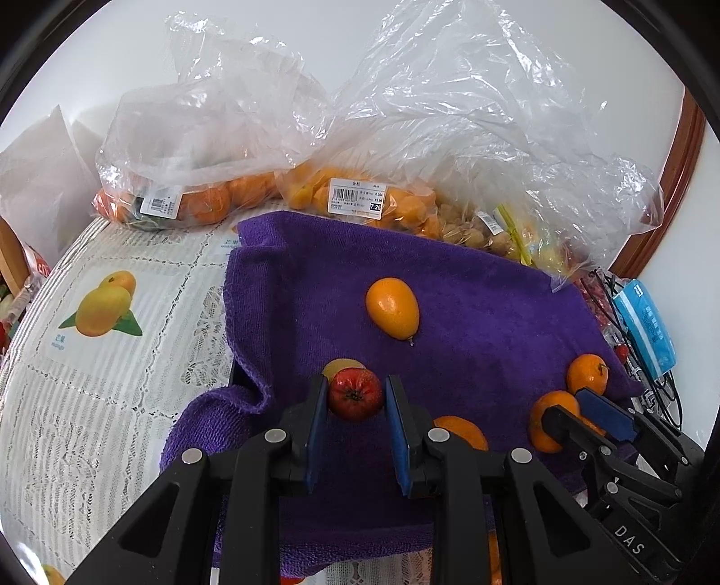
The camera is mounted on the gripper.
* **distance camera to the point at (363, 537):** 0.079 m
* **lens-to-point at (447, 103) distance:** 0.103 m
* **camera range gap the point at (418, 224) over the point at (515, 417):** 0.102 m
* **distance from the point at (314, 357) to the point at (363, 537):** 0.106 m
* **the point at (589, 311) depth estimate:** 0.231 m
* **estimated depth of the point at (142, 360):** 0.134 m
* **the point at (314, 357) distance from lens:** 0.163 m
